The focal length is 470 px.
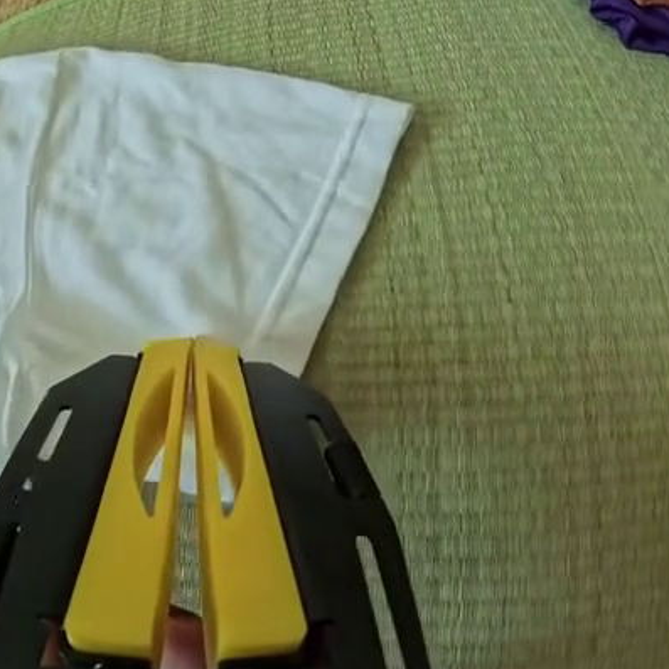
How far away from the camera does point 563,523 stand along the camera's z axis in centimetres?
14.9

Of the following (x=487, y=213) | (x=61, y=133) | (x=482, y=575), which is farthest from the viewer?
(x=61, y=133)

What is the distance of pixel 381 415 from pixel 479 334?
0.150ft

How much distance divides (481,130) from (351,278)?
0.299ft

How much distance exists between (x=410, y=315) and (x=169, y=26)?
0.231m

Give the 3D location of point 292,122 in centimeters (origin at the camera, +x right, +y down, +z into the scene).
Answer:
(-1.5, -9.8, 20.9)

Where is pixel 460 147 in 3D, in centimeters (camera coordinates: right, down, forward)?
(5.7, -7.9, 19.9)

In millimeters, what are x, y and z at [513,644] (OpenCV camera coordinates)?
(66, 99, 137)

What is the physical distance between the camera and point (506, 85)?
0.207 meters

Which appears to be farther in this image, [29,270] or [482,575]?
[29,270]

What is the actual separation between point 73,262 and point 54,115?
109 millimetres

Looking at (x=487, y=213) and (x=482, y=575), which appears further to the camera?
(x=487, y=213)

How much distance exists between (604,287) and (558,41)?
0.446 ft

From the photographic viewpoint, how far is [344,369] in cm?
17.3

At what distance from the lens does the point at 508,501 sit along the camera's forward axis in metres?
0.154

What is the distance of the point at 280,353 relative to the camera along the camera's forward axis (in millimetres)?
176

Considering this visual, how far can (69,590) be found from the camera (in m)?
0.054

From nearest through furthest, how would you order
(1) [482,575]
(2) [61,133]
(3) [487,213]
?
1. (1) [482,575]
2. (3) [487,213]
3. (2) [61,133]

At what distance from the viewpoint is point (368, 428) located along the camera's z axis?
0.166 m

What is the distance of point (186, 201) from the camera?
203 millimetres

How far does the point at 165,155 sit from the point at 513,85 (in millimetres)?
170

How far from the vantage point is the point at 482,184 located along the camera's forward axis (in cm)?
19.2

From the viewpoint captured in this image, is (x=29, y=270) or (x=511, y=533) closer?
(x=511, y=533)
